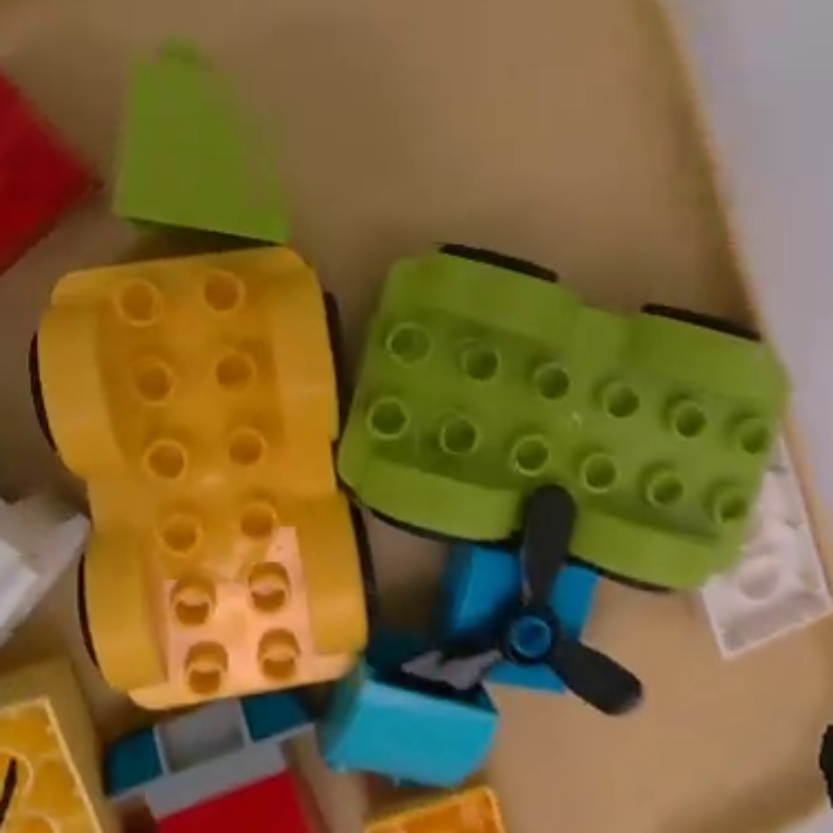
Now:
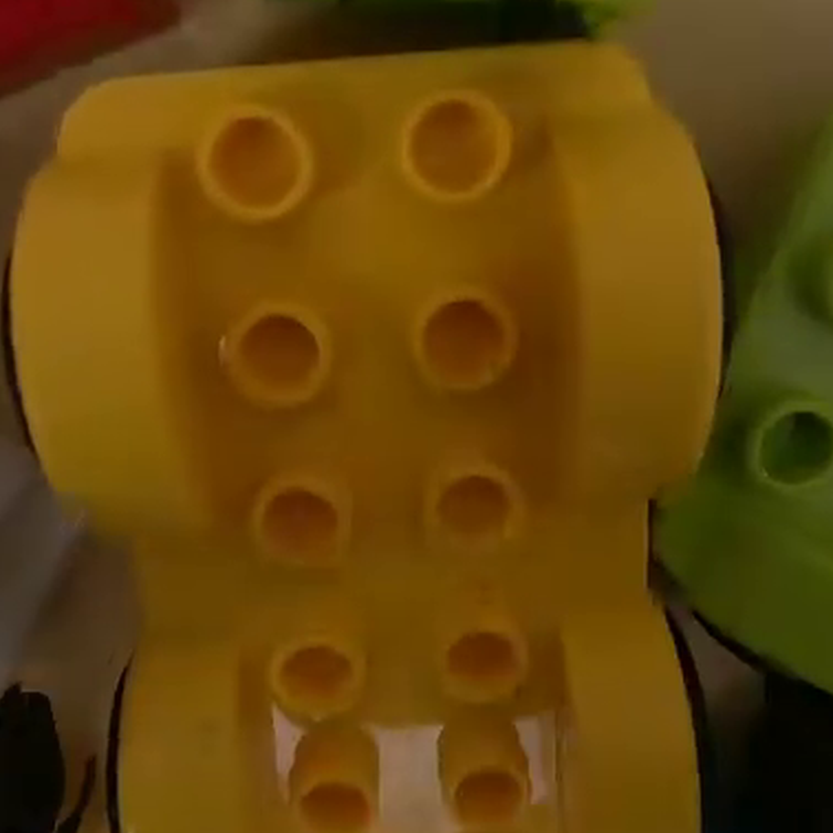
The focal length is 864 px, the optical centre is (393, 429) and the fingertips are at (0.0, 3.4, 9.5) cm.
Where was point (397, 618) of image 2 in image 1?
[224, 507]
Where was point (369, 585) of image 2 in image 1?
[201, 492]
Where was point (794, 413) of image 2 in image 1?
[385, 402]
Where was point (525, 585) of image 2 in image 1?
[282, 488]
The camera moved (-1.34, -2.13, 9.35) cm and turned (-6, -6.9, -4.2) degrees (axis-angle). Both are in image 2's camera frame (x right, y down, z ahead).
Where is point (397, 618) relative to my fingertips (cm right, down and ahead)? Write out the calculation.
In image 1: (224, 507)
Lens distortion: small
Corrected for the turn = (224, 507) rotated by (6, 6.9, 4.2) degrees = (329, 407)
Shift in y = 407 - 618 = -211 px
Pixels from centre = 407 - 429 = -22 px
Depth = (focal length × move down - pixels from centre × move ahead) / shift = (864 × (-2.13) - (-22) × 9.35) / (-211) = (-1840.32 - (-205.7)) / (-211) = -1634.62 / (-211) = 7.7 cm
Right of the camera = (x - centre x) × depth / focal length = (397 - 393) × 7.7 / 864 = 0.0 cm
Down from the camera = (y - centre y) × depth / focal length = (618 - 429) × 7.7 / 864 = 1.7 cm
From the fingertips = (right, down, depth) - fingertips = (0.0, 1.7, 7.7) - (0.0, 3.4, 9.5) = (0.0, -1.7, -1.8) cm
Would closing now pinch that exact spot? no
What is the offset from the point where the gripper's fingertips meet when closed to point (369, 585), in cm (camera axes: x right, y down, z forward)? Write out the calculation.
In image 1: (201, 492)
Lens distortion: small
Corrected for the turn = (201, 492) rotated by (6, 6.9, 4.2) degrees = (307, 391)
Shift in y = 391 - 585 = -194 px
Pixels from centre = 391 - 429 = -38 px
Depth = (focal length × move down - pixels from centre × move ahead) / shift = (864 × (-2.13) - (-38) × 9.35) / (-194) = (-1840.32 - (-355.3)) / (-194) = -1485.02 / (-194) = 7.7 cm
Right of the camera = (x - centre x) × depth / focal length = (369 - 393) × 7.7 / 864 = -0.2 cm
Down from the camera = (y - centre y) × depth / focal length = (585 - 429) × 7.7 / 864 = 1.4 cm
From the fingertips = (right, down, depth) - fingertips = (-0.2, 1.4, 7.7) - (0.0, 3.4, 9.5) = (-0.2, -2.0, -1.8) cm
Would closing now pinch that exact spot? no
